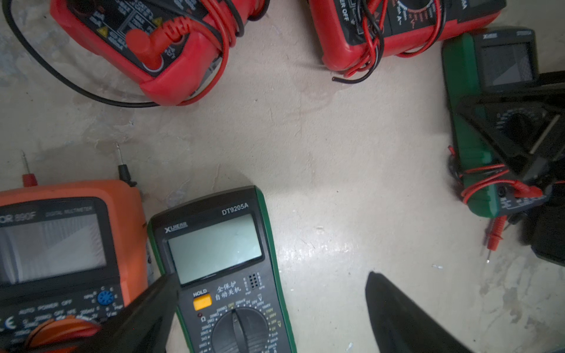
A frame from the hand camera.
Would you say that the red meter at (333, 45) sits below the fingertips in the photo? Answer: no
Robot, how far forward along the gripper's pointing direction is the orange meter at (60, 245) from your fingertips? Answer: approximately 2.0 cm
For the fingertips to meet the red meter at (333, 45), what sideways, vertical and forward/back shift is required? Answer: right: 4.4 cm / up: 10.0 cm / forward: 10.7 cm
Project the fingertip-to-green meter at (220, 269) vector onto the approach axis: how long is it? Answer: approximately 3.8 cm
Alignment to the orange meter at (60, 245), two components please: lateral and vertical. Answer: left: 12.0 cm / up: 0.3 cm
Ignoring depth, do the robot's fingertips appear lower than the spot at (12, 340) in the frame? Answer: no
